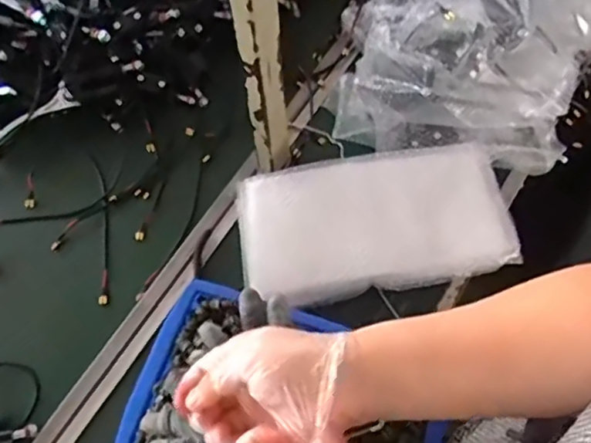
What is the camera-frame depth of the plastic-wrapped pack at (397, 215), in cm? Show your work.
Edges: (240, 246), (504, 201)
True span parallel to the image plane ≈ 32.1 cm
Apparent span = sqrt((504 - 240)^2 + (246 - 201)^2) = 268 px
Focal length ≈ 600 px
Distance = focal length * true span / apparent span = 600 * 32.1 / 268 = 71.9 cm
